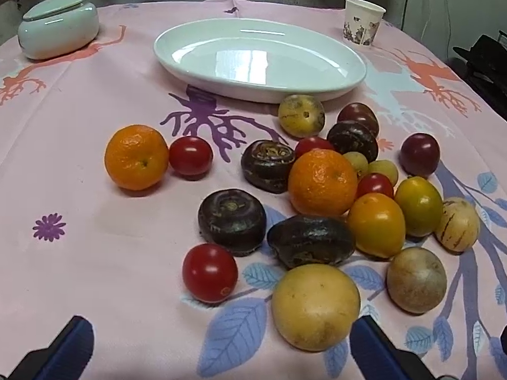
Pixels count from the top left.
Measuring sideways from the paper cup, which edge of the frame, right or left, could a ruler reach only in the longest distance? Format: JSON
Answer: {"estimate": "left"}
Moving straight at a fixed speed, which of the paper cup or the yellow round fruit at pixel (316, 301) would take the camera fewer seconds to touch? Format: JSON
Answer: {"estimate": "the yellow round fruit"}
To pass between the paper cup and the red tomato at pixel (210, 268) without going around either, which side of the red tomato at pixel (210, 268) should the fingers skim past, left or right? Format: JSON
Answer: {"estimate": "right"}
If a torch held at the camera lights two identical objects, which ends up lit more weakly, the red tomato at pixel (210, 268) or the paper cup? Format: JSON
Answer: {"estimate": "the paper cup"}
